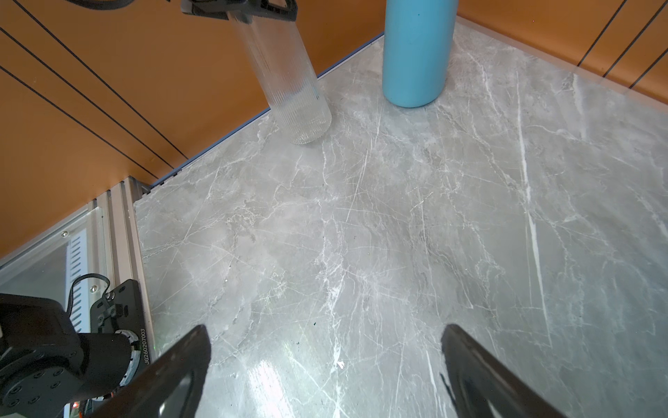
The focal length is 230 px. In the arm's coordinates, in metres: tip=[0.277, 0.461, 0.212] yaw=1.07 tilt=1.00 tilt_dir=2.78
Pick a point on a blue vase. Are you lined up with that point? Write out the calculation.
Blue vase: at (416, 54)
Going straight down, the gripper lands at: (361, 341)
Error right in the picture ≈ 0.107 m
Error up in the picture ≈ 0.313 m
Picture right, in the arm's axes = (cos(yaw), sin(yaw)) = (cos(1.07), sin(1.07)) = (0.480, 0.877)
Picture up, in the arm's axes = (-sin(yaw), cos(yaw)) = (-0.877, 0.480)
Move = error right × picture right + error up × picture up = 0.107 × (0.480, 0.877) + 0.313 × (-0.877, 0.480) = (-0.223, 0.244) m
Target = tip + move = (0.277, 0.461) + (-0.223, 0.244) = (0.054, 0.705) m
Length of the move = √((-0.223)² + 0.244²) = 0.331 m
Lined up (within 0.02 m)? 0.331 ≥ 0.02, so no
